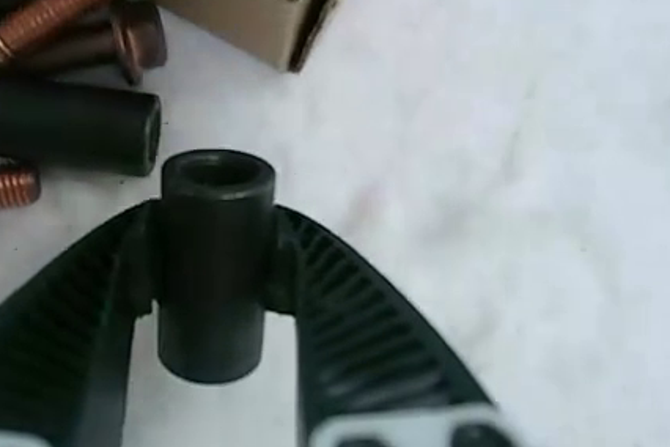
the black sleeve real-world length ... 4.2 cm.
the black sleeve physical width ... 1.9 cm.
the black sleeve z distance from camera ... 11.7 cm.
